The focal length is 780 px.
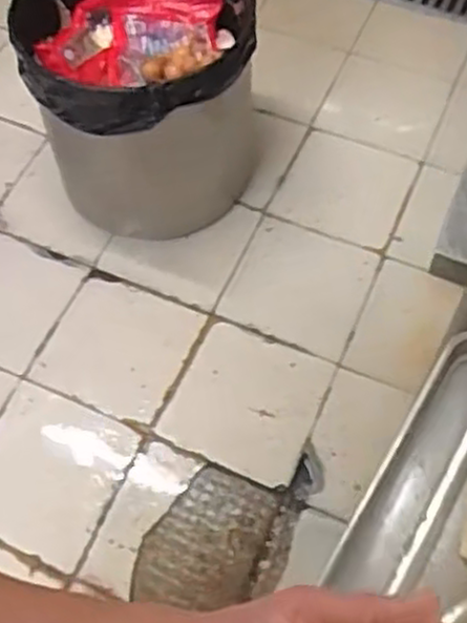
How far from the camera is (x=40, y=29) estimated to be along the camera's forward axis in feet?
5.435

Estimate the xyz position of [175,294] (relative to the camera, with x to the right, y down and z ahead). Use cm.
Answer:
(-12.7, -4.0, 171.3)

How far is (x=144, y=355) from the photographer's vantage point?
1.656 meters

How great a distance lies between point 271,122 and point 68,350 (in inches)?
29.23

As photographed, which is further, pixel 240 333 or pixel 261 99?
pixel 261 99

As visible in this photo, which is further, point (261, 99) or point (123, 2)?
point (261, 99)

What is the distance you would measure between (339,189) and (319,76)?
1.101 ft

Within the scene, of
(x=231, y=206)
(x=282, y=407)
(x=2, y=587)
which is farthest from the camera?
(x=231, y=206)

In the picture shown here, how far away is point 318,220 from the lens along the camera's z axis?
183.3 cm

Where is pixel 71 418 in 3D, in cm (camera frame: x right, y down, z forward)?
(-32.8, 21.4, 160.6)

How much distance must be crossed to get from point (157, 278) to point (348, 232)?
0.461 meters

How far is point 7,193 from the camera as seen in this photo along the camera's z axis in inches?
71.74

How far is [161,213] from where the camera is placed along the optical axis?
164.6 cm

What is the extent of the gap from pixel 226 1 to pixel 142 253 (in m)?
0.574

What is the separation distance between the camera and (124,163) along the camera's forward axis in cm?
152.0

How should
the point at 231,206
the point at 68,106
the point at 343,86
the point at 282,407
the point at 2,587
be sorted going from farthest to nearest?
the point at 343,86
the point at 231,206
the point at 282,407
the point at 68,106
the point at 2,587

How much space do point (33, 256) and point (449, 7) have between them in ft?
4.593

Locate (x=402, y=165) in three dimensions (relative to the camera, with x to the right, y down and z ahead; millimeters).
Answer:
(413, -360, 1900)

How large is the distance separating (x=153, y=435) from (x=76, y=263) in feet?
1.449

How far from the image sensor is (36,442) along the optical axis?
5.223ft

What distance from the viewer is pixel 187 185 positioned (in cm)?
155.9

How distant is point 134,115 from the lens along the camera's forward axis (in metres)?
1.396
